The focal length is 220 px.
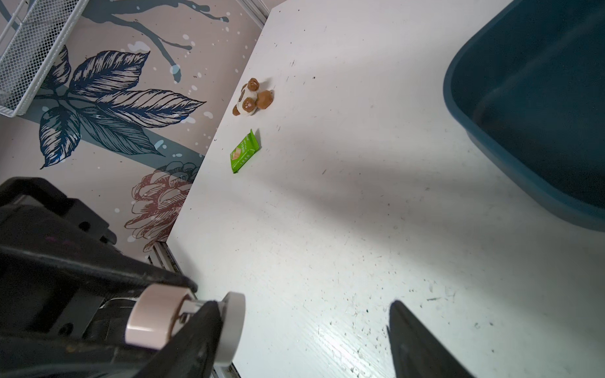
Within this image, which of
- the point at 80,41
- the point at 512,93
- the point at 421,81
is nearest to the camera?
the point at 512,93

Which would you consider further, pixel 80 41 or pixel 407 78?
pixel 80 41

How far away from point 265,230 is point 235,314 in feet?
0.881

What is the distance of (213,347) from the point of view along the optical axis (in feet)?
0.290

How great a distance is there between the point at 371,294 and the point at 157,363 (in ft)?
0.676

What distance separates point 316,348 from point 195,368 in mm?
209

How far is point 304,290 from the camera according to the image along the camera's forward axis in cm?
28.0

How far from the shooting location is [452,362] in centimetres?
6.4

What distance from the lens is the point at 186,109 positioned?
63.0cm

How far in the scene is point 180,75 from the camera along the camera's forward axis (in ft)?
1.985

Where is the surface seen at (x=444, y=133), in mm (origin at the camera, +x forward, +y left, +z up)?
(229, -150, 55)

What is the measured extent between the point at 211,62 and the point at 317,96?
442 mm

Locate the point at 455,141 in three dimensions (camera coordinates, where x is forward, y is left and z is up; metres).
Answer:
(0.220, -0.154, 0.045)

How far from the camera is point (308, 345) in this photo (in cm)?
25.4

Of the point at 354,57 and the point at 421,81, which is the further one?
the point at 354,57

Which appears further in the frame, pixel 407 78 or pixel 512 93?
pixel 407 78

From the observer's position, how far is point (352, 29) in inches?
15.03

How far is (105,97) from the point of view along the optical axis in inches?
20.34

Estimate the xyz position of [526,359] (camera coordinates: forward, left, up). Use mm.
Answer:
(150, -153, -109)

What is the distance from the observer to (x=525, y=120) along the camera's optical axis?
0.612ft

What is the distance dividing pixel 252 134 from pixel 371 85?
257mm

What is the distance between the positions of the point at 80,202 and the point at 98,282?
0.049 meters

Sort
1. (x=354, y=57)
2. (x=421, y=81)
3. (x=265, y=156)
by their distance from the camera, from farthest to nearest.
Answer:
(x=265, y=156) → (x=354, y=57) → (x=421, y=81)
